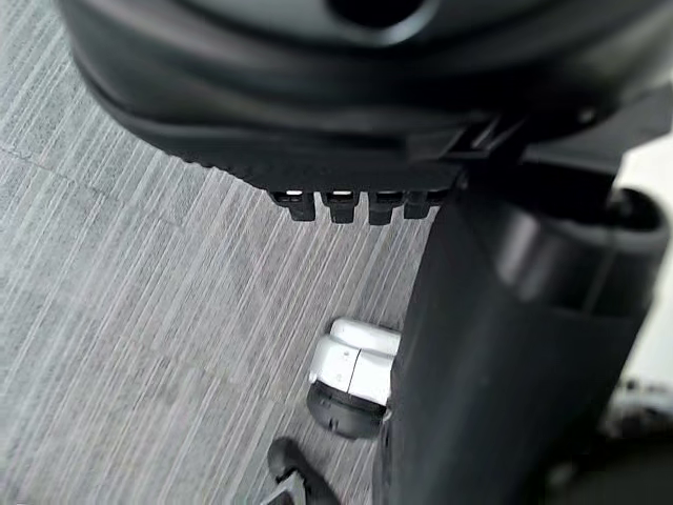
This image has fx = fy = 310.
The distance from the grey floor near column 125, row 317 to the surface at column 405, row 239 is 56 cm.
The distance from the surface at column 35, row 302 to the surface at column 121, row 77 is 77 cm.
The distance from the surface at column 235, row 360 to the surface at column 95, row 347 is 25 cm.
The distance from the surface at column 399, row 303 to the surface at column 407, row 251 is 11 cm.
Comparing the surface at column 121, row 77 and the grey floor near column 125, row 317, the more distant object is the grey floor near column 125, row 317.
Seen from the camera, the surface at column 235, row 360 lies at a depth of 60 cm.
